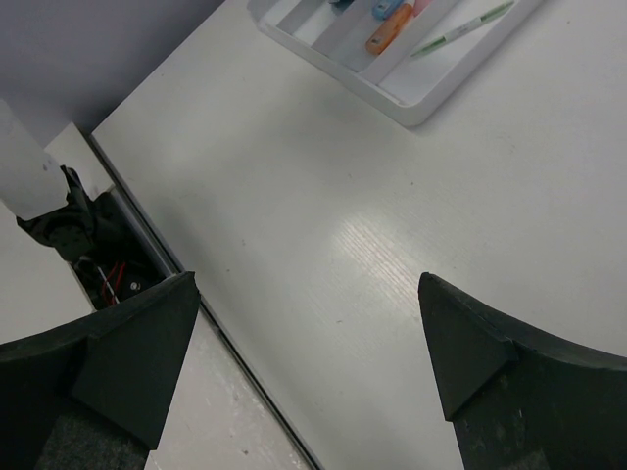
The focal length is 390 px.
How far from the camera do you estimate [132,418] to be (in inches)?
3.90

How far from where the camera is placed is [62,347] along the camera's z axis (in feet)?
0.251

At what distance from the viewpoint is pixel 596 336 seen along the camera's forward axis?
0.342 metres

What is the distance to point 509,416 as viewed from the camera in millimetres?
77

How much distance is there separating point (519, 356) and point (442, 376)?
52 mm

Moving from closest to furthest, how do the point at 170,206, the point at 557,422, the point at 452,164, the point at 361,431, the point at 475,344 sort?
the point at 557,422, the point at 475,344, the point at 361,431, the point at 452,164, the point at 170,206

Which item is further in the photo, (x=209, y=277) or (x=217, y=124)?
(x=217, y=124)

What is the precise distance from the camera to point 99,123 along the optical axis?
2.335 ft

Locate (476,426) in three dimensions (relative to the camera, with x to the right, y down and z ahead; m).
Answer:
(0.038, 0.048, 0.093)

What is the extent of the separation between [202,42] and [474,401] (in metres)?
0.710

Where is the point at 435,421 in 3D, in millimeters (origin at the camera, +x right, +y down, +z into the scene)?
(107, 179, 360)

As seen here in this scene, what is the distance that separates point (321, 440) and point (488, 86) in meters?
0.440

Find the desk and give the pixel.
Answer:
[372, 197]

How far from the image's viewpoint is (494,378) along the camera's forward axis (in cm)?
8.4

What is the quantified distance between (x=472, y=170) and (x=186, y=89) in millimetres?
468

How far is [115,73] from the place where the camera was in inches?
26.56

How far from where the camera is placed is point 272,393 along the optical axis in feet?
1.377

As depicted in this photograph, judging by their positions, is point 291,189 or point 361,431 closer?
point 361,431
